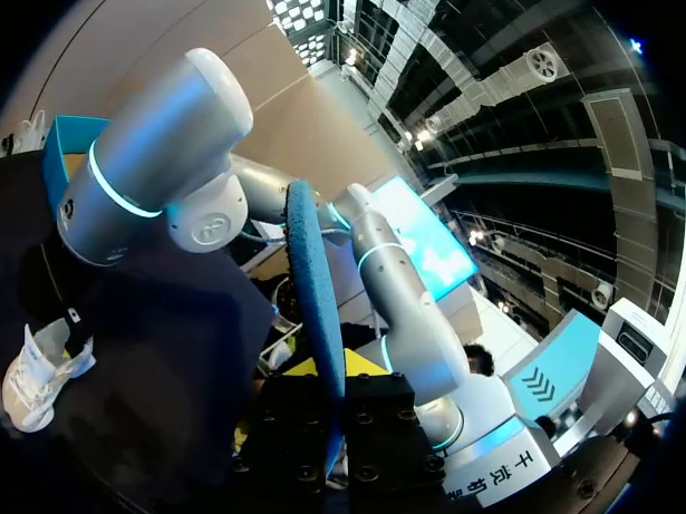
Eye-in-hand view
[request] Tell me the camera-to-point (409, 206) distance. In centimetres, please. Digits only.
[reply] 178
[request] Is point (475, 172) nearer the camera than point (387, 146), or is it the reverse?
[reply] point (475, 172)
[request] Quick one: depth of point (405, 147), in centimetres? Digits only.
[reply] 604
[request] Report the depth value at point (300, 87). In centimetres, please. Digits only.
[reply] 205
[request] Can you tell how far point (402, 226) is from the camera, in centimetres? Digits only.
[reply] 176
